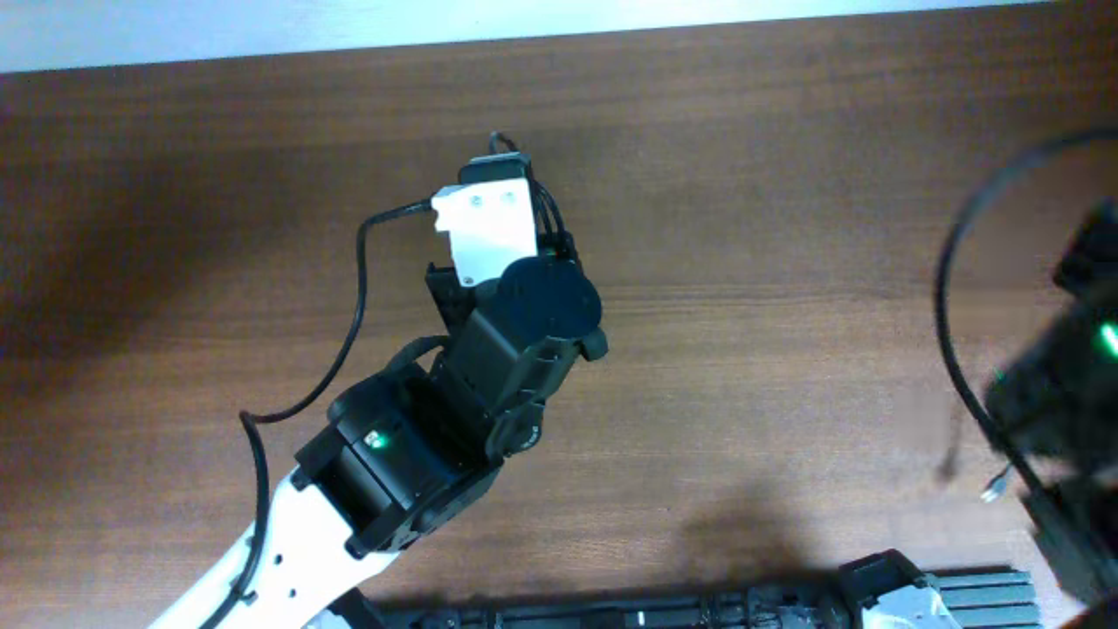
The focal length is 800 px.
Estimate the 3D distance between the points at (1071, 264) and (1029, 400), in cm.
11.7
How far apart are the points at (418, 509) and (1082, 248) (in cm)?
37.9
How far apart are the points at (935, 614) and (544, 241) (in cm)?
44.7
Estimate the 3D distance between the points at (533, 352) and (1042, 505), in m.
0.249
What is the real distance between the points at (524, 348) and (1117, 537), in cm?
26.8
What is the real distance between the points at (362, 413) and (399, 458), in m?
0.031
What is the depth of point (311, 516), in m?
0.397
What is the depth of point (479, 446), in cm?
43.1
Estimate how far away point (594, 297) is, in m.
0.419
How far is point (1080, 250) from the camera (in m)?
0.434
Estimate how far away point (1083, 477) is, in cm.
35.3
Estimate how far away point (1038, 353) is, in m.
0.383
